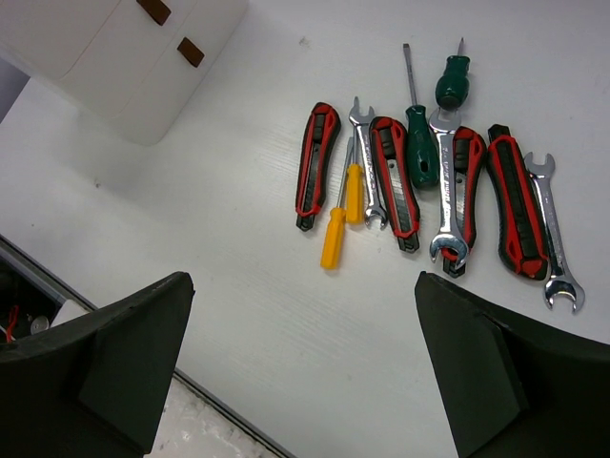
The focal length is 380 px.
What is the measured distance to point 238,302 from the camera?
0.425 metres

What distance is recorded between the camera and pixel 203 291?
1.453ft

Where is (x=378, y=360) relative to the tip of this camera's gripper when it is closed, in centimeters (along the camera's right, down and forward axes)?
(7.5, 10.8, 21.6)

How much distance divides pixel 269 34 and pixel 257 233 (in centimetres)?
29.0

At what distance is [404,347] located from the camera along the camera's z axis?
0.361m

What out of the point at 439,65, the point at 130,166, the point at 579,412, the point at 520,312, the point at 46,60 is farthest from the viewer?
the point at 130,166

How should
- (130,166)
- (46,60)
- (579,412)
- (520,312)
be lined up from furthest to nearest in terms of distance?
(130,166)
(46,60)
(520,312)
(579,412)

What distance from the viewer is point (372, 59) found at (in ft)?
1.518

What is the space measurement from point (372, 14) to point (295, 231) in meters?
0.301

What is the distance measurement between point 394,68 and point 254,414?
421 millimetres

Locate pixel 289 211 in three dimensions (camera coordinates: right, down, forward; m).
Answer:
(-0.014, -0.019, 0.439)

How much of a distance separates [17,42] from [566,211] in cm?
54.0

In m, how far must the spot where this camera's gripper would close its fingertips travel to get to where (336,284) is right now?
0.254

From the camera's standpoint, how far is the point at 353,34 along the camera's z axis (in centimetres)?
48.2

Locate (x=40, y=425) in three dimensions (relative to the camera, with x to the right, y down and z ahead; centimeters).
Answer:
(-4.7, 3.6, 6.7)

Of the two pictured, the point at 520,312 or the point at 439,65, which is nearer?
the point at 520,312

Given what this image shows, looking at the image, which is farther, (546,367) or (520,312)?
(520,312)

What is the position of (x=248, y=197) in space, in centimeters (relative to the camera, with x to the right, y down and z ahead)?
(-6.5, -3.7, 46.0)

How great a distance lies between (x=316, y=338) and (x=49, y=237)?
427 mm

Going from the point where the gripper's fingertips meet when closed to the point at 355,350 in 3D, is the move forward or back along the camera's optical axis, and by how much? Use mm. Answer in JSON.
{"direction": "forward", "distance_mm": 225}

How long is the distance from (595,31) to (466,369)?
462mm

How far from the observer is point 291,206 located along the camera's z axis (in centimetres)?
43.9

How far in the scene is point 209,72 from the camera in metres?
0.539

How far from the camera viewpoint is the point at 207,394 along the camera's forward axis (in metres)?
0.411

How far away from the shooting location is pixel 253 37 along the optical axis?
0.532 meters

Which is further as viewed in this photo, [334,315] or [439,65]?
[439,65]

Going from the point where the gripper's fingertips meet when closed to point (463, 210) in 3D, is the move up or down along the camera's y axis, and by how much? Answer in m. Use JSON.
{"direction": "up", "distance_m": 0.038}
